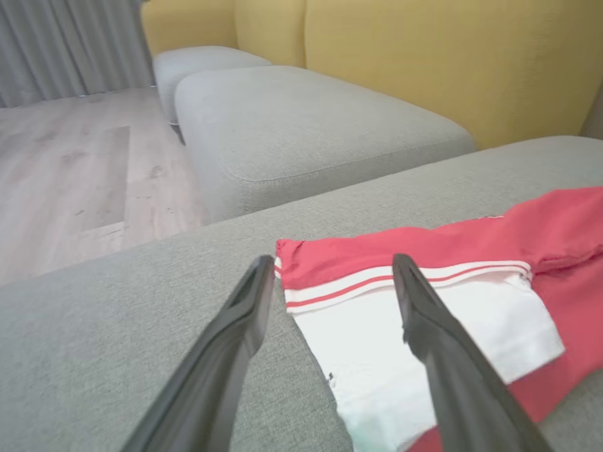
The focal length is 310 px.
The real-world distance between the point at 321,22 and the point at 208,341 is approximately 1412 mm.
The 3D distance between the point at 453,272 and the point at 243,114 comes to 624 mm.
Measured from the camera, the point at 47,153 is 1639 mm away.
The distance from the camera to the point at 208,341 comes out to 71 mm.
